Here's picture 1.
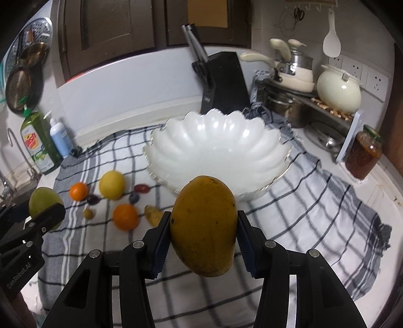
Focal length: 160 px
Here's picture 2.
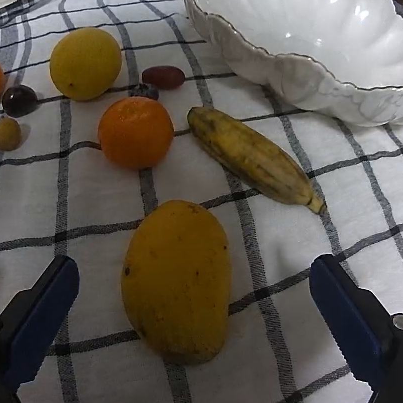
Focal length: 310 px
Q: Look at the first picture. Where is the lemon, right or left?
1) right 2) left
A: 2
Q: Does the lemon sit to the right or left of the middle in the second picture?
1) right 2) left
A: 2
